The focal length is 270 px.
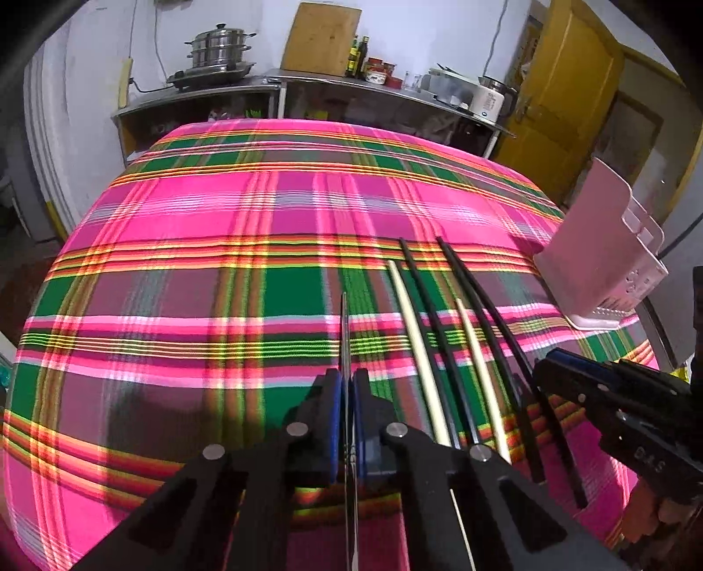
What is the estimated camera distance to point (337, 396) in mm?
91

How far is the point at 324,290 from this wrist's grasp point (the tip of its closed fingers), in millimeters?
55

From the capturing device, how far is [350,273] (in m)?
0.173

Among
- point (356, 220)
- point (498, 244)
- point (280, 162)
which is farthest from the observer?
point (280, 162)

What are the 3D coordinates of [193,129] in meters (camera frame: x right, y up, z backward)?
(-0.257, 0.294, -0.319)

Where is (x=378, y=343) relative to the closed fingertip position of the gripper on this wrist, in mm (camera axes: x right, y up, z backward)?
(16, 15, -15)

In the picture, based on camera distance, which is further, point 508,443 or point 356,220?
point 356,220

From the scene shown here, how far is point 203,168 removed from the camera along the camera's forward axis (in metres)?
0.230

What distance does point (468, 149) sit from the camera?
127.9 cm

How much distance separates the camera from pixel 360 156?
0.295m

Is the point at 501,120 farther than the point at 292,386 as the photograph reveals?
Yes

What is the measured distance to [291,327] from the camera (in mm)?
141

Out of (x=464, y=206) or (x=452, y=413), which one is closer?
(x=452, y=413)

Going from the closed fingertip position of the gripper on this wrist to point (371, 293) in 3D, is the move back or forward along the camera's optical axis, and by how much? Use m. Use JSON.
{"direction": "forward", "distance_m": 0.036}

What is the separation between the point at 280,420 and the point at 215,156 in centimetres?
29.5

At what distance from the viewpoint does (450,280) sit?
0.189 metres

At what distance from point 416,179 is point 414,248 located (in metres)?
0.134

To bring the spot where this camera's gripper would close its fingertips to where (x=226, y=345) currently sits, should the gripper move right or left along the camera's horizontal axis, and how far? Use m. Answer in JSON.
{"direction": "left", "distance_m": 0.062}

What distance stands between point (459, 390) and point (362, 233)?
0.129 m

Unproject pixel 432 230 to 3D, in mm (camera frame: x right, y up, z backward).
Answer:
(73, 67, -221)

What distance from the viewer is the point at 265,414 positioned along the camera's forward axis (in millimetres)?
112

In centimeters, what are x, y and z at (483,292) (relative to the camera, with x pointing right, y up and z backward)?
(10.1, 1.1, -18.4)

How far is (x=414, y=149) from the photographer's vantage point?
375 mm

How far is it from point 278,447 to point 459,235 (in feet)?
0.745

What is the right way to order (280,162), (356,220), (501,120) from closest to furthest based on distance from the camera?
1. (356,220)
2. (280,162)
3. (501,120)

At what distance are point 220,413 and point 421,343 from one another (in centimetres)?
11.1

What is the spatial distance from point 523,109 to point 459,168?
1.233 m
